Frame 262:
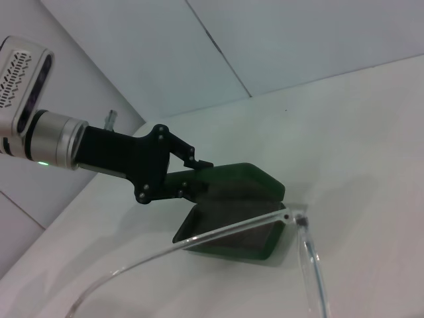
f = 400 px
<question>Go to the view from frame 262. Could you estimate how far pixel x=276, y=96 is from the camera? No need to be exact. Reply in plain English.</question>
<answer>The camera sees pixel x=276, y=96 at a depth of 721 mm.</answer>
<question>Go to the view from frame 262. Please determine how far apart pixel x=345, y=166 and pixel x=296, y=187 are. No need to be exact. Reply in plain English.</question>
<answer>The distance separating pixel x=345, y=166 and pixel x=296, y=187 is roughly 64 mm.</answer>
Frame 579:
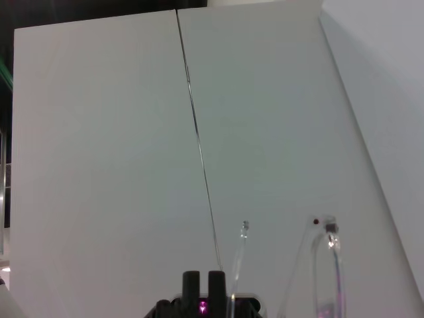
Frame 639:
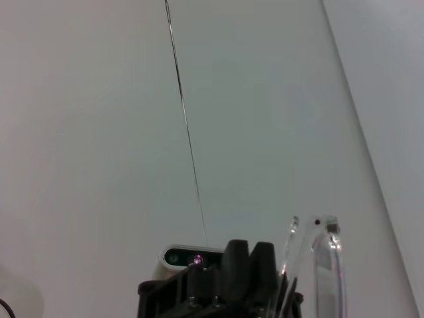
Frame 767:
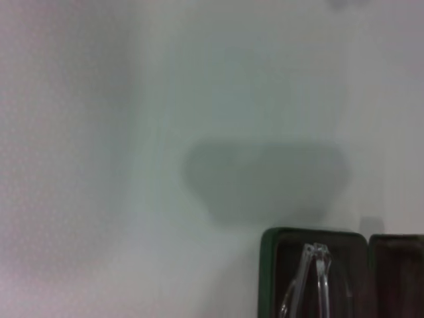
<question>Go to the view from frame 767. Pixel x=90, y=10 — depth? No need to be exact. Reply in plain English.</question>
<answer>The depth of pixel x=90, y=10 is 230 mm.</answer>
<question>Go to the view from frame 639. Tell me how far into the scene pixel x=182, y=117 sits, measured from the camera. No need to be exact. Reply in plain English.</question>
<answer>Pixel x=182, y=117 has a depth from the camera of 830 mm.</answer>
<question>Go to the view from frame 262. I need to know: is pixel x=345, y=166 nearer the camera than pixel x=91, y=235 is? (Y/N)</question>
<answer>Y</answer>
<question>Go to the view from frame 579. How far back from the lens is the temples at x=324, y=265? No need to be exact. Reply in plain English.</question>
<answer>The picture puts the temples at x=324, y=265 at a depth of 788 mm.</answer>
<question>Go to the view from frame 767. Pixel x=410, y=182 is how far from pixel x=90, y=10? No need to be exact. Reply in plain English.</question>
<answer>From pixel x=90, y=10 to pixel x=410, y=182 it is 239 mm.</answer>
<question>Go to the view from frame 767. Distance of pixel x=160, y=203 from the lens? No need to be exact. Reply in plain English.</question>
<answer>In camera coordinates, pixel x=160, y=203 has a depth of 229 mm.</answer>
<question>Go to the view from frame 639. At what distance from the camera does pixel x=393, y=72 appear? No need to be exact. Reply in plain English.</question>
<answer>Seen from the camera, pixel x=393, y=72 lies at a depth of 696 mm.</answer>
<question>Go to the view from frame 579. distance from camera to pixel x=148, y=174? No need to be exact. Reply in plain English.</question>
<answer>The estimated depth of pixel x=148, y=174 from the camera is 840 mm.</answer>
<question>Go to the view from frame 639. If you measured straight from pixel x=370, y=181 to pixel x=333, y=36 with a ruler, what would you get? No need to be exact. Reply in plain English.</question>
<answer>A string stretched from pixel x=370, y=181 to pixel x=333, y=36 would measure 333 mm.</answer>
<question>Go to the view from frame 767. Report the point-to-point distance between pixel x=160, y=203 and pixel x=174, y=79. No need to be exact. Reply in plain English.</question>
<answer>The estimated distance from pixel x=174, y=79 to pixel x=160, y=203 is 75 mm.</answer>
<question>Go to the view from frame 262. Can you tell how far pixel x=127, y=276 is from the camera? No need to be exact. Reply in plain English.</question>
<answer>Pixel x=127, y=276 appears at a camera distance of 574 mm.</answer>
